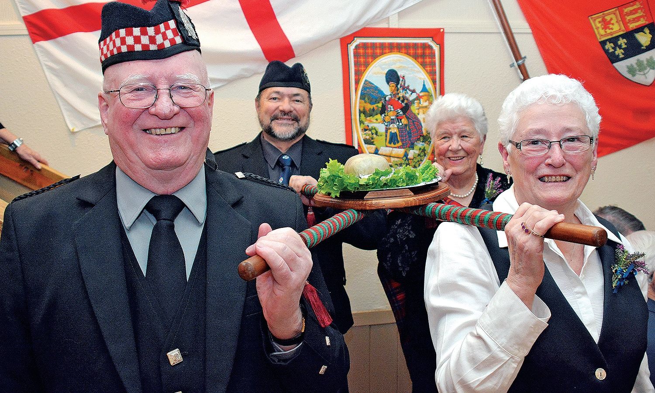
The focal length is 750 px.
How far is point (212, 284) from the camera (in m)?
1.396
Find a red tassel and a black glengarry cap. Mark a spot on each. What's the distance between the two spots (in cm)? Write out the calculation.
Red tassel: pixel (317, 305), depth ≈ 143.4 cm
Black glengarry cap: pixel (285, 77), depth ≈ 255.4 cm
Offset in the image plane ≈ 62.7 cm
Depth offset = 255.4 - 143.4 = 112.0 cm
Straight-line distance = √(offset in the image plane² + depth offset²) = √(62.7² + 112.0²) = 128.4 cm
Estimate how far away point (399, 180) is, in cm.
180.6
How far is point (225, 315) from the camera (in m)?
1.388
